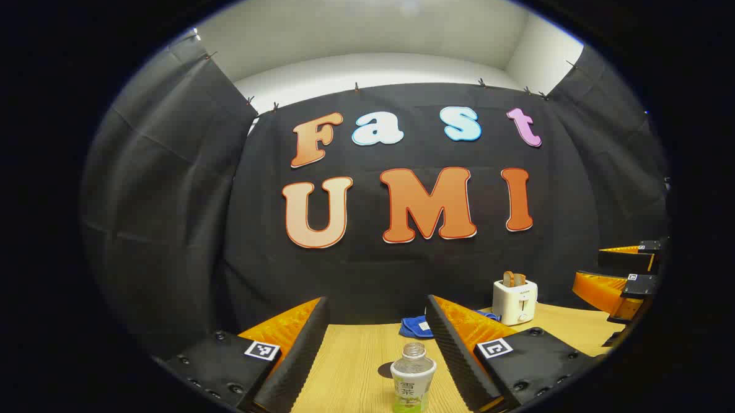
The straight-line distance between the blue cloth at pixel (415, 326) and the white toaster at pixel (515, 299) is 32.9 cm.
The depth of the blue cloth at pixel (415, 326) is 50.5 cm.
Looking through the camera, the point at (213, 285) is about 59.7 cm away.
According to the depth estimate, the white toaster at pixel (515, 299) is 39.5 cm from the camera.
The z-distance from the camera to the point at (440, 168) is 70.5 cm.
